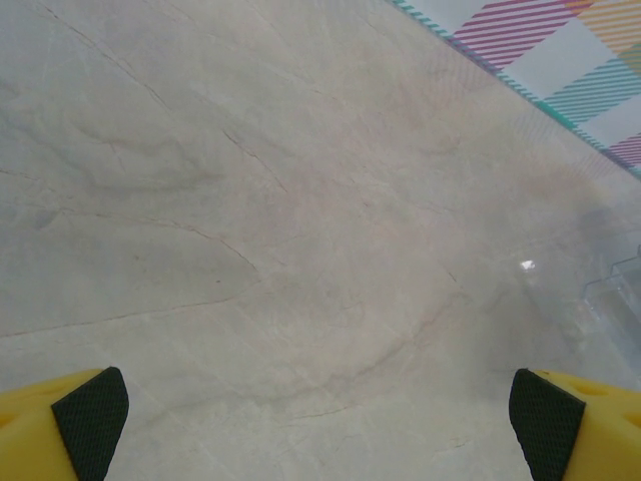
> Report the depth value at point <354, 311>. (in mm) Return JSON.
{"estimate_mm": 240}
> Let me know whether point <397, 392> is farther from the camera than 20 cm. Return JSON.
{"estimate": true}
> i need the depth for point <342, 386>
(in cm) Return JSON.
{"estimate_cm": 22.0}
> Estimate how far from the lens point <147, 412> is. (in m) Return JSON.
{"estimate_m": 0.166}
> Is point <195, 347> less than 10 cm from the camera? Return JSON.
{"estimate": false}
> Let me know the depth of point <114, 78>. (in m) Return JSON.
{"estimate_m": 0.202}
